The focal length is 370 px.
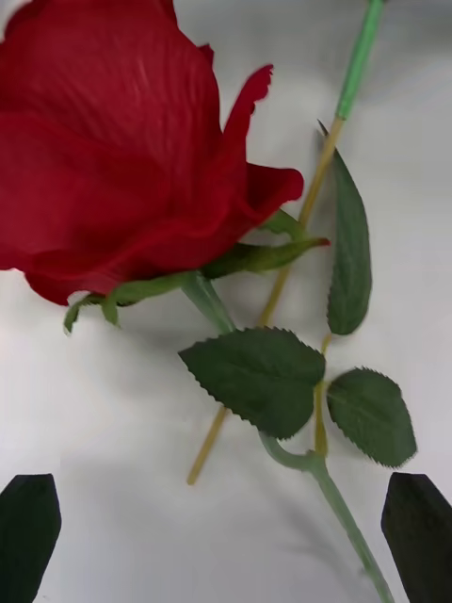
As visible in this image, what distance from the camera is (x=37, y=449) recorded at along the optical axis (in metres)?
0.144

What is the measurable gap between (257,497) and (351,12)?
0.626ft

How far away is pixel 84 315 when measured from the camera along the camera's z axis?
138mm

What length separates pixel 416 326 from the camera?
0.151m

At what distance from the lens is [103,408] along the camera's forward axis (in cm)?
14.4

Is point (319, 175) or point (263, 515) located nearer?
point (319, 175)

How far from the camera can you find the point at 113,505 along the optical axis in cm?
15.0

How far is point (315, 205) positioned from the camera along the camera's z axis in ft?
0.455

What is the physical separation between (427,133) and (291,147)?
0.176 ft

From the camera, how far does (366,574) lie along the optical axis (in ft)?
0.548

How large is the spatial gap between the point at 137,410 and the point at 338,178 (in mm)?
116

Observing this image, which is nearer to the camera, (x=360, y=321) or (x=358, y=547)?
(x=360, y=321)

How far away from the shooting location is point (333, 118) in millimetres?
135

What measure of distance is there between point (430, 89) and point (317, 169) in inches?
2.13

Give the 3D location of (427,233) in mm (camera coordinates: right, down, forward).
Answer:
(80, -27, 145)

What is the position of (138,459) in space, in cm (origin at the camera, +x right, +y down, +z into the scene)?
(-3.4, 6.4, 14.8)

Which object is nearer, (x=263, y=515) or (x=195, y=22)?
(x=195, y=22)

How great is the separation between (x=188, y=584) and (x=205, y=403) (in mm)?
84

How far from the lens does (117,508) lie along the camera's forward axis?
0.151 metres

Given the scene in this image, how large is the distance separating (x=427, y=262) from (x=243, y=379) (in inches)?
3.66

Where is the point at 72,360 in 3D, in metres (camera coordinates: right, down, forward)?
(-0.058, 0.022, 0.140)
